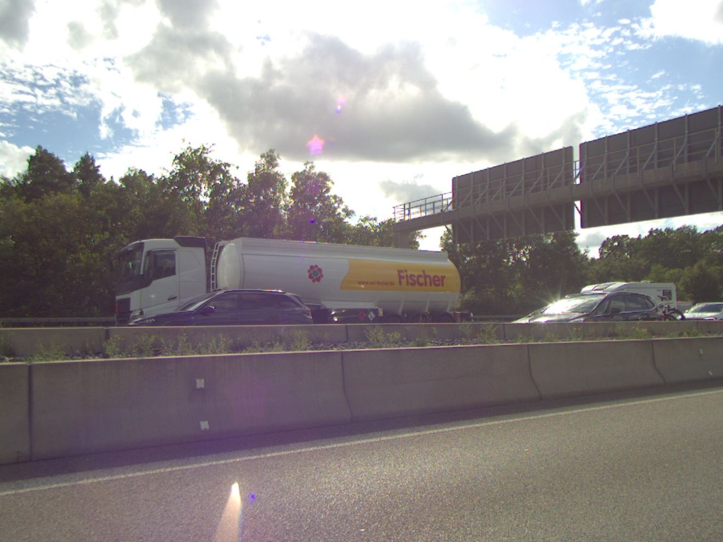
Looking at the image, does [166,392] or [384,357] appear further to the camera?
[384,357]

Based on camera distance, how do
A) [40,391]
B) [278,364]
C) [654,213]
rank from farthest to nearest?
1. [654,213]
2. [278,364]
3. [40,391]

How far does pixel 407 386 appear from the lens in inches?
295

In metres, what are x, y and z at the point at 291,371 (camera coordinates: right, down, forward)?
(-0.82, 1.12, 6.46)

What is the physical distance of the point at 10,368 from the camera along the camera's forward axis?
4694 millimetres

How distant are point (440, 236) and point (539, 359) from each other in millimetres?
54619

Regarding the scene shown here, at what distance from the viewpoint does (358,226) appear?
72.6 metres

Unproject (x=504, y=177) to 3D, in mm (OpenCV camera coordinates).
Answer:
(8267, -5268, 34863)

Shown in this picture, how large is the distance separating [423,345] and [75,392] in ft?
14.8

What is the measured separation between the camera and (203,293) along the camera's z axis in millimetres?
16416

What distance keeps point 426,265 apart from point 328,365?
15.8 meters

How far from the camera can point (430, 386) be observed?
304 inches

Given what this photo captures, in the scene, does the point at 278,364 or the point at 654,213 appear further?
the point at 654,213

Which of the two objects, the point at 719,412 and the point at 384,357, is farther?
the point at 719,412

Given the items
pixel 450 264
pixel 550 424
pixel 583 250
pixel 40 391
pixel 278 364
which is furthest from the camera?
pixel 583 250

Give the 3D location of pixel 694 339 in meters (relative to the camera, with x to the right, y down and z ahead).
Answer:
(6.67, 1.35, 12.29)

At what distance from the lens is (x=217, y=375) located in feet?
19.3

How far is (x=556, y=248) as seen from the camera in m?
55.6

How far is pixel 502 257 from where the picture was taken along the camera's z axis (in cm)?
5670

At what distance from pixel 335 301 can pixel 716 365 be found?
10.9 m

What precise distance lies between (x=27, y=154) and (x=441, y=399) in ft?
200

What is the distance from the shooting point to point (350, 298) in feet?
65.8

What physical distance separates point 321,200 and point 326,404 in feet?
122
